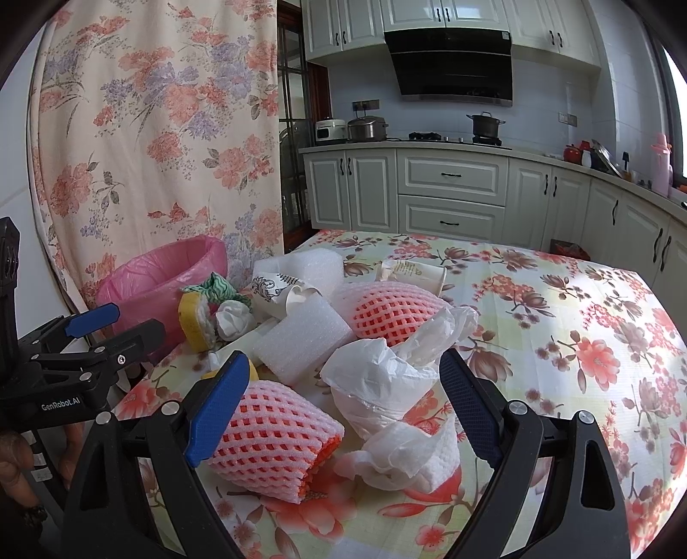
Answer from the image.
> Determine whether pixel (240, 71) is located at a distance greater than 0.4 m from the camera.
Yes
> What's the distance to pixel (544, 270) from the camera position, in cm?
37.8 cm
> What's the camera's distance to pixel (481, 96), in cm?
141.9 cm
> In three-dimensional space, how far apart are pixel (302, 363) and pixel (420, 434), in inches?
4.9 in
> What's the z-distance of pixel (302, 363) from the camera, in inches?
9.1 in
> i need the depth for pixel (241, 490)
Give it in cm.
15.0 cm
